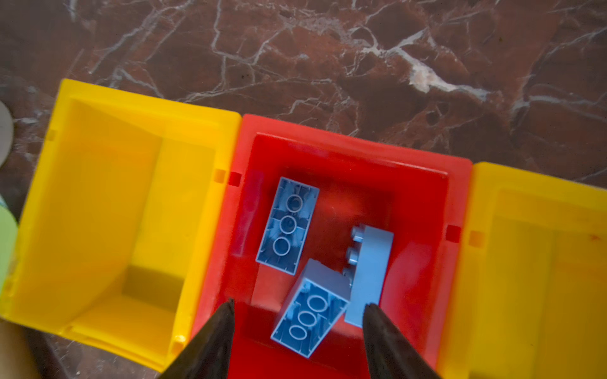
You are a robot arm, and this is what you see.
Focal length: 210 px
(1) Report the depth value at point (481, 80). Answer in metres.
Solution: From the lens, point (481, 80) is about 0.179 m away.
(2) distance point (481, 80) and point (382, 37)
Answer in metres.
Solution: A straight line from point (481, 80) to point (382, 37) would be 0.089 m long.
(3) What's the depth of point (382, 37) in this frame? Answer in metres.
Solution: The depth of point (382, 37) is 0.192 m.
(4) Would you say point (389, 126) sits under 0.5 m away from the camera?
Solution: yes
